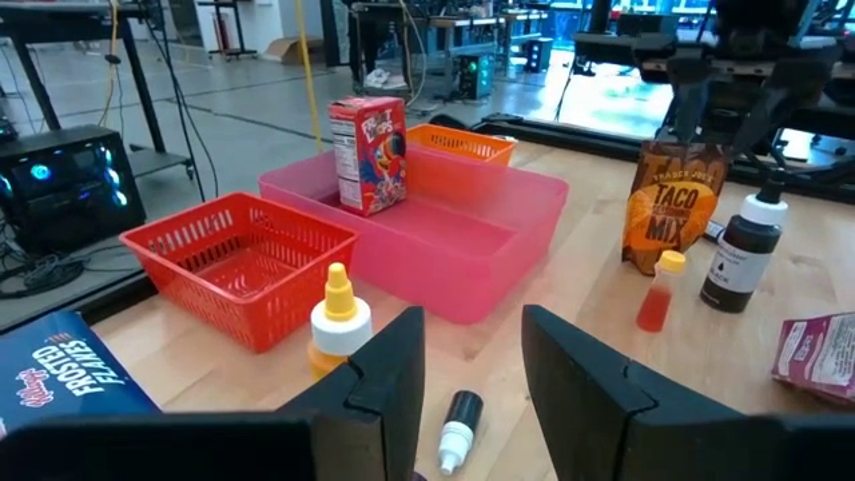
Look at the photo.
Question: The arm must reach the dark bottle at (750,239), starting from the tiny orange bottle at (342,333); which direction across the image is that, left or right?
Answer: Right

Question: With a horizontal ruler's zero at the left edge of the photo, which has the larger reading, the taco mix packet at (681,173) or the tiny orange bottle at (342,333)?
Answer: The taco mix packet

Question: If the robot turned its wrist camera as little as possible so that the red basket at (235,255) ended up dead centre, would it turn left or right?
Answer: Left

